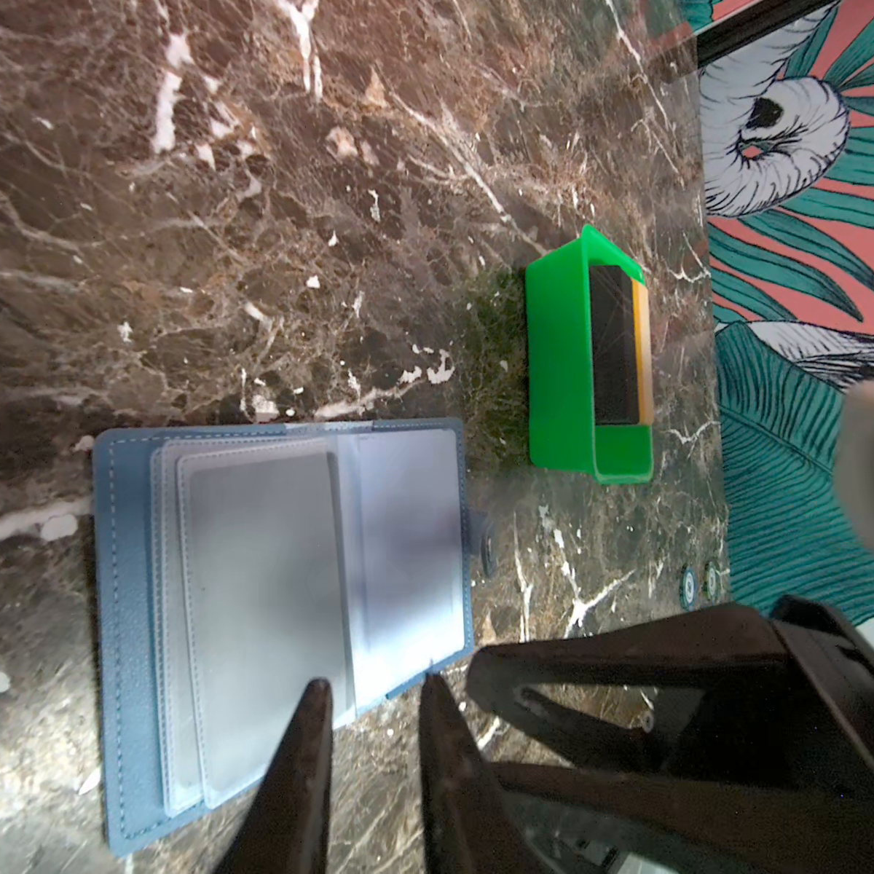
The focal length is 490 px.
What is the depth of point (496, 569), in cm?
25.8
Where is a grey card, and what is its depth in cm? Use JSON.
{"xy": [269, 591], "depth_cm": 15.7}
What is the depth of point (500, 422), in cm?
26.9
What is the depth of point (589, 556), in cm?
33.7
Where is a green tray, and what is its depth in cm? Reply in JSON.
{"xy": [558, 363], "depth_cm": 27.1}
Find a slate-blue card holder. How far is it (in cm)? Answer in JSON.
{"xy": [134, 605], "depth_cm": 13.1}
